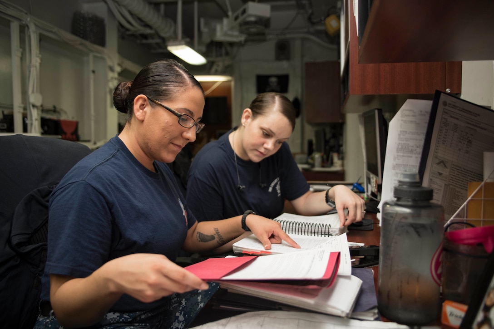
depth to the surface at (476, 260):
2.2 feet
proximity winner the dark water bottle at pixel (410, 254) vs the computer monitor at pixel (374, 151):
The dark water bottle
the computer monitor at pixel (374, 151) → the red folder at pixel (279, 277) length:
3.4 feet
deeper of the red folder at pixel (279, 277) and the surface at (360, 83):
The surface at (360, 83)
